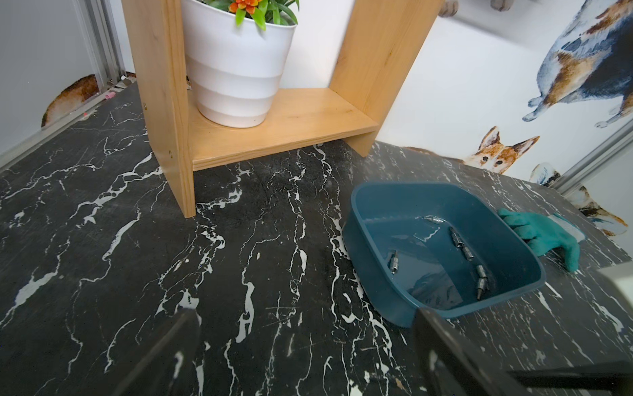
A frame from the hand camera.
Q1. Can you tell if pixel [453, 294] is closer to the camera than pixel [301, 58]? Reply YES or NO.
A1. YES

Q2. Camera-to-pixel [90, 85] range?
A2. 41.9 centimetres

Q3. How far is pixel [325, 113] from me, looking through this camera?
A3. 40.4 centimetres

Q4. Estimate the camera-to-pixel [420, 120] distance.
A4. 56.3 centimetres

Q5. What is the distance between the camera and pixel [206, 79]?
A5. 23.3 centimetres

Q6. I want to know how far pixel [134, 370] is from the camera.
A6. 6.5 centimetres

